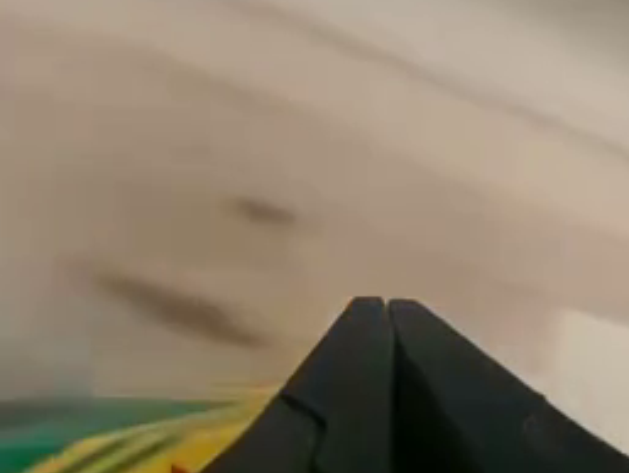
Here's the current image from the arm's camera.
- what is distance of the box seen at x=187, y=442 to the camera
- 9.8 centimetres
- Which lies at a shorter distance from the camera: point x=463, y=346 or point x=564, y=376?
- point x=463, y=346
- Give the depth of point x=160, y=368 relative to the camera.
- 12.3 centimetres
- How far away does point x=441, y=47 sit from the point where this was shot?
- 13.2 centimetres
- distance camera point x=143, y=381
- 12.2 centimetres
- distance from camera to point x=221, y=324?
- 12.5 centimetres
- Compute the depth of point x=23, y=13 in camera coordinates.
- 11.7 centimetres
